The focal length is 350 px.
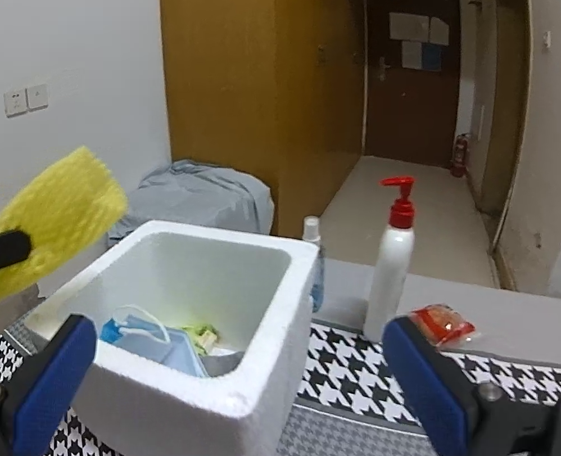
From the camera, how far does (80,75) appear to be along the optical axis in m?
1.050

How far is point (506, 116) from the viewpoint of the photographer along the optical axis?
2.147 meters

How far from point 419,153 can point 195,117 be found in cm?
287.2

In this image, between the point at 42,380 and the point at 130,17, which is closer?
the point at 42,380

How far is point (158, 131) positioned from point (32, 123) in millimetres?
701

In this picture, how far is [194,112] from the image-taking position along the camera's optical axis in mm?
1536

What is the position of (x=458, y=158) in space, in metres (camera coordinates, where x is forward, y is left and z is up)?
(3.252, -1.909, 0.706)

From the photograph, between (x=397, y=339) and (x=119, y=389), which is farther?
(x=119, y=389)

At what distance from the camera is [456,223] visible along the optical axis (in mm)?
2384

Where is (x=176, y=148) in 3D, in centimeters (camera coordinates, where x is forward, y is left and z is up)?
(166.6, 52.6, 40.5)

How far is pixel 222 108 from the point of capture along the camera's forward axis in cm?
147.7

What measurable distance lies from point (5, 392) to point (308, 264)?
0.753ft

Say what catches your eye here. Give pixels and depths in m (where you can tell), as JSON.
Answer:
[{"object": "houndstooth cloth", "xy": [351, 399], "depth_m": 0.328}, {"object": "yellow foam net", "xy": [58, 219]}, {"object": "white pump bottle", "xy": [391, 264], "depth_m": 0.354}, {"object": "white foam box", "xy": [233, 405], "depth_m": 0.152}, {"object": "red packet", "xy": [443, 323], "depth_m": 0.394}, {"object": "blue face mask", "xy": [148, 337], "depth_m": 0.229}]

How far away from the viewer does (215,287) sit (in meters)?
0.327

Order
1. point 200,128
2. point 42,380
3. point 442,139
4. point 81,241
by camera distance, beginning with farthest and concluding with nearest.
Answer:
point 442,139, point 200,128, point 81,241, point 42,380

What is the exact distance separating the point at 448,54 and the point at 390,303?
3.648 meters

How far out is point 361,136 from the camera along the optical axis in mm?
3689

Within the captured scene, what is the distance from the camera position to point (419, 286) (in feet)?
1.643
